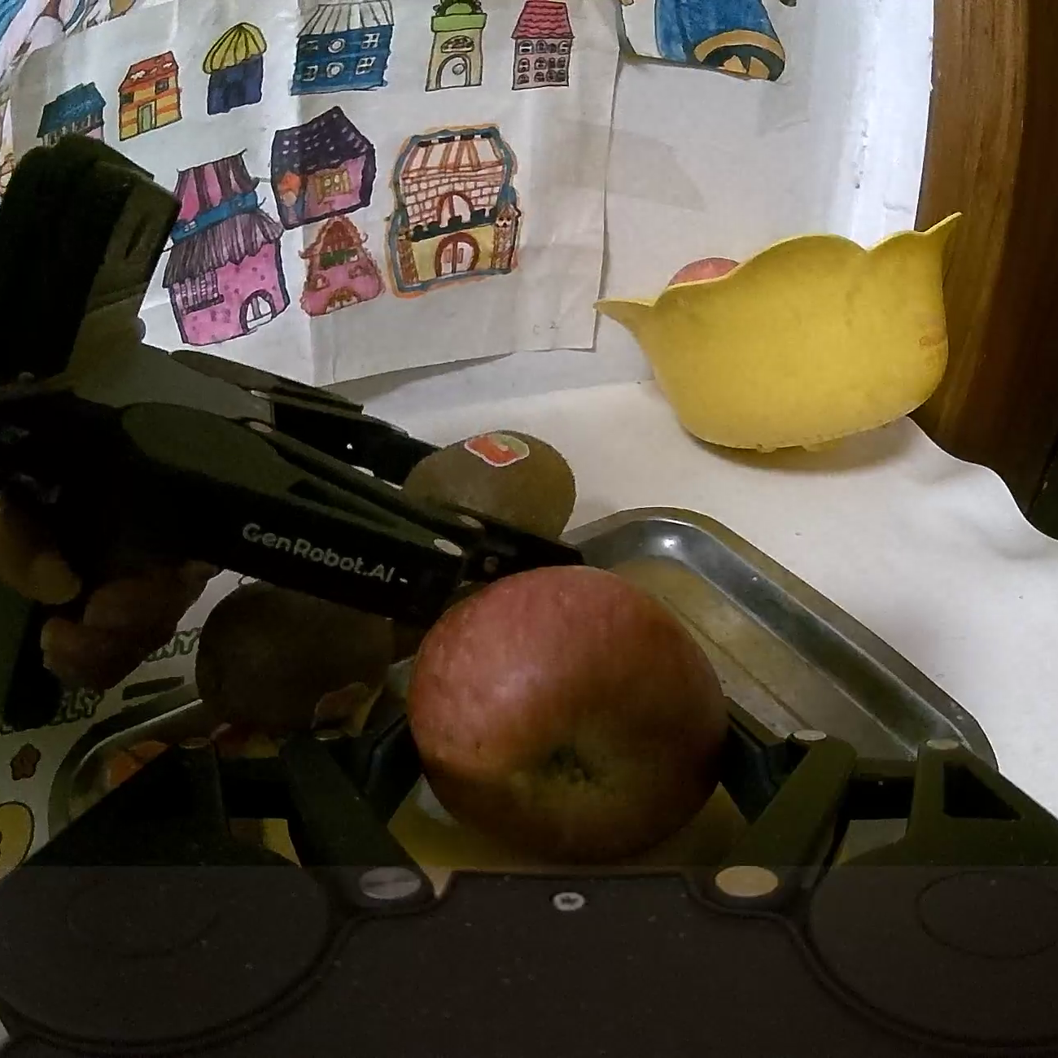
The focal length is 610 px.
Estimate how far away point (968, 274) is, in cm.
32.5
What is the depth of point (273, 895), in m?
0.05
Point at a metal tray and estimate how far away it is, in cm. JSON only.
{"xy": [804, 666], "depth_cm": 22.8}
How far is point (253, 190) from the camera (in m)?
0.26
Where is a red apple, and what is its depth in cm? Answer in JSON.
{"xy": [569, 710], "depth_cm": 10.1}
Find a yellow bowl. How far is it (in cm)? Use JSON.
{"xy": [822, 339], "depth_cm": 24.3}
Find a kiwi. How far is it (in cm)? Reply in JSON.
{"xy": [275, 652], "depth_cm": 15.8}
